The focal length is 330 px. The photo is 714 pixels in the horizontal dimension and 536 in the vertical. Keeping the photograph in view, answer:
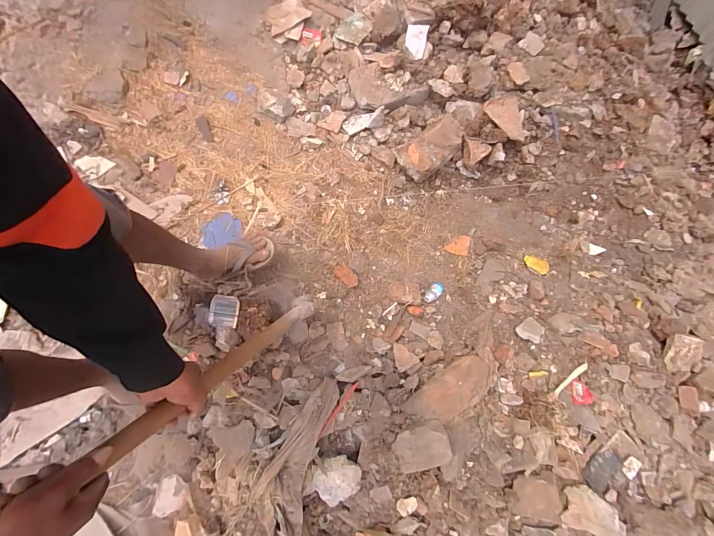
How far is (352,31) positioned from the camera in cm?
143.1

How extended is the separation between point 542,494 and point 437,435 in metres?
0.34

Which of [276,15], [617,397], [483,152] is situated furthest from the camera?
[276,15]

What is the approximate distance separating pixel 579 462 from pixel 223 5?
2.10m

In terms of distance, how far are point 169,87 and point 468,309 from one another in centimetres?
140.5

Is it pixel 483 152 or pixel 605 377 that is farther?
pixel 483 152

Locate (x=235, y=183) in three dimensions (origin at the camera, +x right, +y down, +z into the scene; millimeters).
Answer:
(-448, -310, 1210)

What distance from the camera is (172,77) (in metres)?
1.31

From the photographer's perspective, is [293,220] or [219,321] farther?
[293,220]

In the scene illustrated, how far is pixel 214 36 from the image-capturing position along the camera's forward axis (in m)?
1.41

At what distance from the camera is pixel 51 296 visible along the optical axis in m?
0.35

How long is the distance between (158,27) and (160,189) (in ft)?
2.50

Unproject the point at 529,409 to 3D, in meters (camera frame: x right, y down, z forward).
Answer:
(0.459, 0.378, 0.882)

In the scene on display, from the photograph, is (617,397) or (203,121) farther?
(203,121)

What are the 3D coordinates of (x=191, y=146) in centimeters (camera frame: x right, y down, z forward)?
(-62.2, -45.6, 123.4)

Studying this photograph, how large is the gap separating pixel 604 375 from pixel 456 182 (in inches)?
31.63

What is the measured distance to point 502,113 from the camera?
1259 millimetres

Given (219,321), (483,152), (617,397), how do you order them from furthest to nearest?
(483,152) > (617,397) > (219,321)

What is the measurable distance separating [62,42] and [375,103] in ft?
4.21

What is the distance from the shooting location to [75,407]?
94.9 centimetres

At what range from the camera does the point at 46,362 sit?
0.73 m

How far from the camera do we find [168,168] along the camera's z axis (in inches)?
47.10

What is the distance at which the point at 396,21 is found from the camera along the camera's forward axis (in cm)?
139.0
